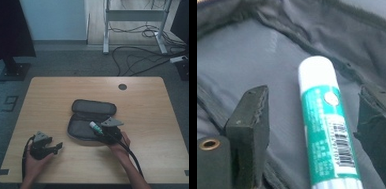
Input: distance from camera to the surface at x=351, y=7, in m? Answer in a sentence.
Output: Its depth is about 0.174 m.
Input: Which is further into the scene, the surface at x=294, y=64 or the glue stick at x=330, y=133? Answer in a sentence.
Output: That would be the surface at x=294, y=64.
Input: What depth does the camera see the surface at x=215, y=155 at, in m? Tell me briefly.
Output: 0.063 m from the camera.
Input: Let me know the depth of the surface at x=277, y=0. Measure in m. Answer in a sentence.
Output: The camera is 0.217 m from the surface at x=277, y=0.
Input: In three-dimensional space, how far apart are the glue stick at x=330, y=133 and the surface at x=380, y=187, in m? Tell me briefly.
Output: About 0.045 m.
Input: Could you estimate how far the surface at x=380, y=187 is from the camera, in m? Answer in a sentence.
Output: I'd estimate 0.128 m.
Input: At what distance from the camera does the surface at x=292, y=24 appear, in m? Answer in a sentence.
Output: It's roughly 0.208 m from the lens.
